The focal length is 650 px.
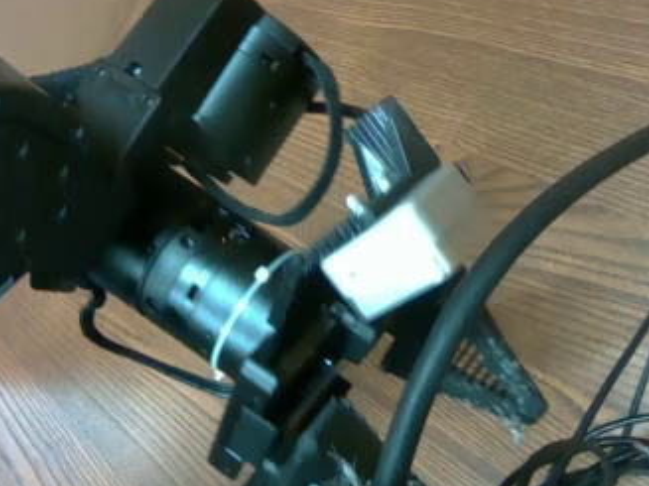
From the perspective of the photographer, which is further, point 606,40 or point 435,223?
point 606,40

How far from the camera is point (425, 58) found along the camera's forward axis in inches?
21.67

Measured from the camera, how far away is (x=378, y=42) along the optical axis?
23.10 inches

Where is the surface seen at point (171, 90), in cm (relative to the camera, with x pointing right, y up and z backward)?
(-5.3, 5.3, -23.6)

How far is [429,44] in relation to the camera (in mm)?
552

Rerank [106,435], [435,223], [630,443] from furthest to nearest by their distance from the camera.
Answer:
[106,435], [630,443], [435,223]

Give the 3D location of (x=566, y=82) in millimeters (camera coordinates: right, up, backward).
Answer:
(179, 119, -466)

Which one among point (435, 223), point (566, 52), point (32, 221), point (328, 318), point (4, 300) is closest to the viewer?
point (435, 223)

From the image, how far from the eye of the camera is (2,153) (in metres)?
0.193

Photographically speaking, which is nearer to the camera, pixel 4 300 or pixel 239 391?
pixel 239 391

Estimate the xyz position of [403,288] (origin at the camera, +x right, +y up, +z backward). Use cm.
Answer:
(2.5, -1.4, -19.8)

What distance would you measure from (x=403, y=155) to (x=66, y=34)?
28.93 inches

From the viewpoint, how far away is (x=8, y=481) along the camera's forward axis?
28.56 inches

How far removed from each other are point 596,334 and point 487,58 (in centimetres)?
24.0

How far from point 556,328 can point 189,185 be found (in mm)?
275

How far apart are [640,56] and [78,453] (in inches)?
24.70

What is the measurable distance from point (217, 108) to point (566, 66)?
323mm

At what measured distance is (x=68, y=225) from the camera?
0.710 ft

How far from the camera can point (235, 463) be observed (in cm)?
22.7

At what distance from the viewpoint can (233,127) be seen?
0.822 ft

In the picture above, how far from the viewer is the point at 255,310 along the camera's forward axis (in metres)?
0.232

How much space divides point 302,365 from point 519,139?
1.062ft

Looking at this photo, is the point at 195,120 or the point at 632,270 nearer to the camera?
the point at 195,120
